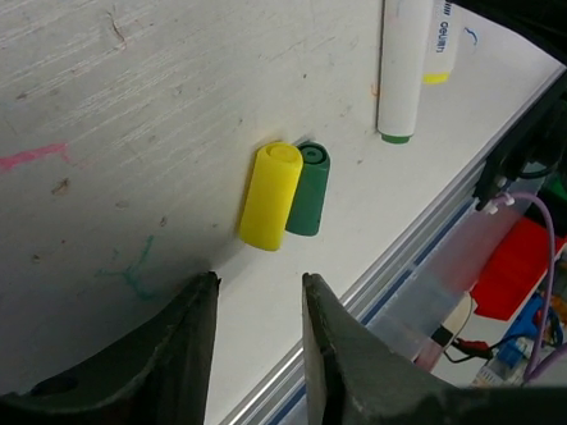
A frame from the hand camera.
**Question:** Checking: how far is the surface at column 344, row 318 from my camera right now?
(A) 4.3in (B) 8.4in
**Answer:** (A) 4.3in

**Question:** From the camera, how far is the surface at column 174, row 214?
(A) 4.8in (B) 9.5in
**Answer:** (A) 4.8in

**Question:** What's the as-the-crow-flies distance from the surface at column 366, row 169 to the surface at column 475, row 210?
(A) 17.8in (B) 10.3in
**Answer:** (B) 10.3in

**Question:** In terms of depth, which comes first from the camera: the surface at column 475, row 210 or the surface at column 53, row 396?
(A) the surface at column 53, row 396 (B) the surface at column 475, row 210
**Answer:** (A) the surface at column 53, row 396

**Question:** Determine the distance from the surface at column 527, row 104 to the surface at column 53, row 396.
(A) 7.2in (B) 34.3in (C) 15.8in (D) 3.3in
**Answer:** (C) 15.8in

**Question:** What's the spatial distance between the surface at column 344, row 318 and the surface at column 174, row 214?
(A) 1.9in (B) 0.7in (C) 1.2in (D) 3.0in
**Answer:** (A) 1.9in

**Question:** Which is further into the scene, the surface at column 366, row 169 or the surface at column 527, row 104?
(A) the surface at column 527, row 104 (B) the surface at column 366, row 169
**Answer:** (A) the surface at column 527, row 104

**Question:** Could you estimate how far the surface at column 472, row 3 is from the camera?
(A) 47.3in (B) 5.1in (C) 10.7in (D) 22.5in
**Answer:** (B) 5.1in

